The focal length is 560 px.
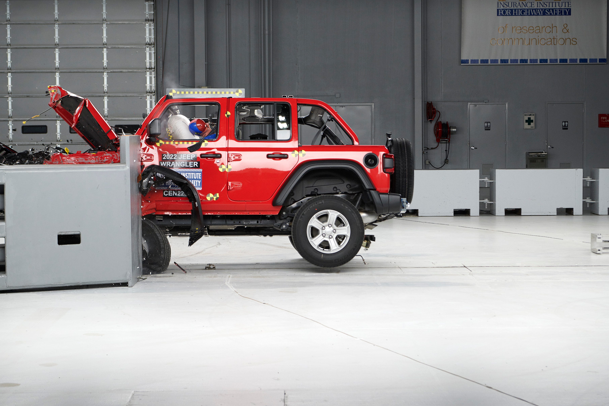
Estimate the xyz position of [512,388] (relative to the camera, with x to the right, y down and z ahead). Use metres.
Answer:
(1.04, 0.93, 2.79)

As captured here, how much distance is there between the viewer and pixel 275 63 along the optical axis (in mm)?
16518

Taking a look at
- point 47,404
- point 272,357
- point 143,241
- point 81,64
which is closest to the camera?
point 47,404

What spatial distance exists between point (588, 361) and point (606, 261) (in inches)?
159

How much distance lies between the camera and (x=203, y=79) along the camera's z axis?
52.8 feet

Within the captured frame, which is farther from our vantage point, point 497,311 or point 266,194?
point 266,194

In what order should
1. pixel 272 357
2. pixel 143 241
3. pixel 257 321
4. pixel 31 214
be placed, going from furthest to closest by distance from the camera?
pixel 143 241
pixel 31 214
pixel 257 321
pixel 272 357

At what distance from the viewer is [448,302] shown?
4623mm

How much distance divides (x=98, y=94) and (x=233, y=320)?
44.6 ft

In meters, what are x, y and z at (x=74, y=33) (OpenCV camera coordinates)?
(-6.60, -4.88, 15.84)

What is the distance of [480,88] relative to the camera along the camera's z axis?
657 inches

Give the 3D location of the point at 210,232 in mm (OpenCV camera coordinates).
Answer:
(-1103, 349, 6533)

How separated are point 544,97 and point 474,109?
214 cm

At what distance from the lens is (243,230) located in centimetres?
659

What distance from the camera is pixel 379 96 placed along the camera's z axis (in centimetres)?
1669

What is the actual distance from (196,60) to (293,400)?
14.7 meters

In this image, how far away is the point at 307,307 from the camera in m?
4.48

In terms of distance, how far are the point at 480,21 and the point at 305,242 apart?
13.1 m

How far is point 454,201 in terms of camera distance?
13.5 metres

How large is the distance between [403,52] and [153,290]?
13.4 metres

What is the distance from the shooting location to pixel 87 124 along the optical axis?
612cm

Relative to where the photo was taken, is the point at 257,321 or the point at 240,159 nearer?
the point at 257,321

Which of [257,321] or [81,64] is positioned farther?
[81,64]
